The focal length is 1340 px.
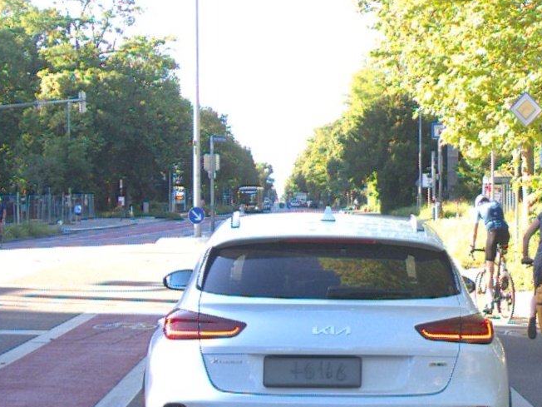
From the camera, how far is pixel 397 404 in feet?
19.5

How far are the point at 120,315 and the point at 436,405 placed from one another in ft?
43.1

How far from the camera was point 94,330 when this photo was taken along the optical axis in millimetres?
16551

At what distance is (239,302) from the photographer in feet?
20.3

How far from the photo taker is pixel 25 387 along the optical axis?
37.5 ft

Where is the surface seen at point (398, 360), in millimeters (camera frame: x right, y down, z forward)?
(575, 672, 5996)

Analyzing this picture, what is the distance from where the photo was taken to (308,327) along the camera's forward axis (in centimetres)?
603

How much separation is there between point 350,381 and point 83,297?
16.6m

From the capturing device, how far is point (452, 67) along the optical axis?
2451 centimetres

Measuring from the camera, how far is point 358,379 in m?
6.04

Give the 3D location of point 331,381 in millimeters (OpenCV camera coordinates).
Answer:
(271, 758, 5995)

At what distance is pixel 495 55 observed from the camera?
938 inches

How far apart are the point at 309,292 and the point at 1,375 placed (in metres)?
6.85

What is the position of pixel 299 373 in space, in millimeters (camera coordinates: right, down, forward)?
(130, 729, 6065)

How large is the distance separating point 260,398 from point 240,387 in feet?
0.41

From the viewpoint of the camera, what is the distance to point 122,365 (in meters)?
13.2

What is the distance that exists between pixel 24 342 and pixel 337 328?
31.7 feet

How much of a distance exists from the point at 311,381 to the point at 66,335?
1036 centimetres
